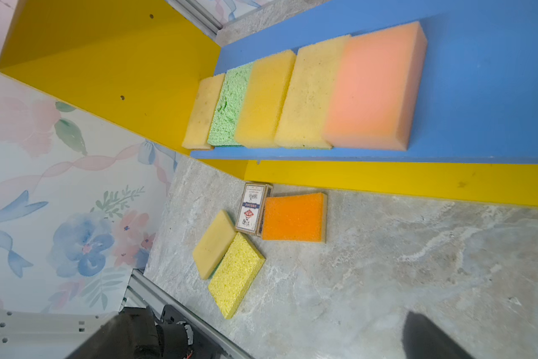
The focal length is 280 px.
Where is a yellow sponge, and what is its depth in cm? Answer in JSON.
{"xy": [242, 262], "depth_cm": 50.2}
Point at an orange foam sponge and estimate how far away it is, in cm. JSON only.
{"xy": [293, 214], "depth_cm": 45.6}
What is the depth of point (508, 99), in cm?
20.5
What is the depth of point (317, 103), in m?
0.30
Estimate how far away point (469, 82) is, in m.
0.23
